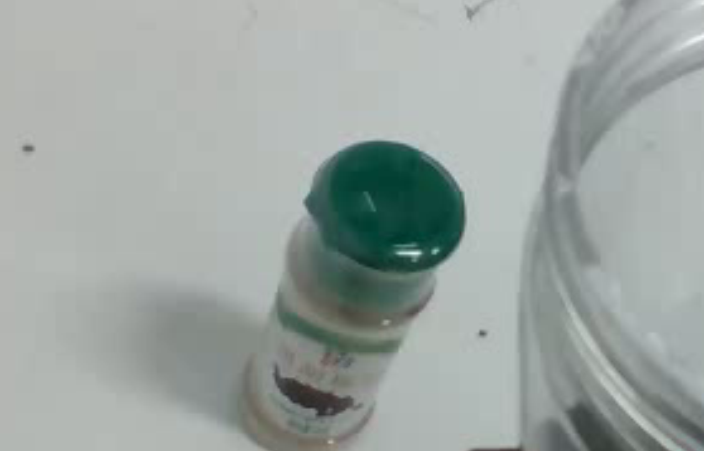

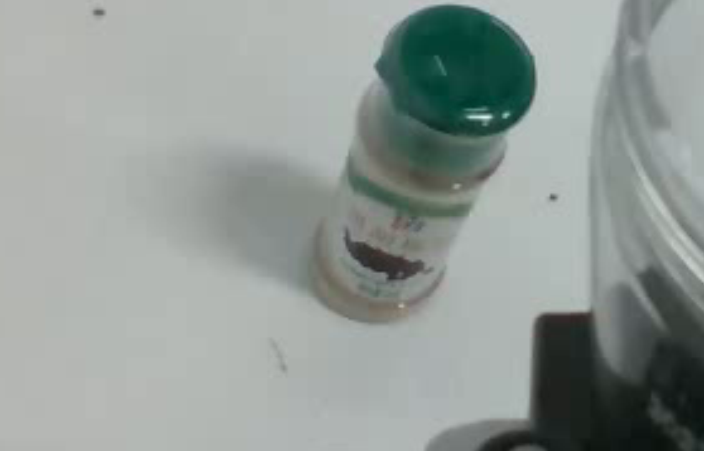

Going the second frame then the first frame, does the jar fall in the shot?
yes
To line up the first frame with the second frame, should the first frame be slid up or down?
up
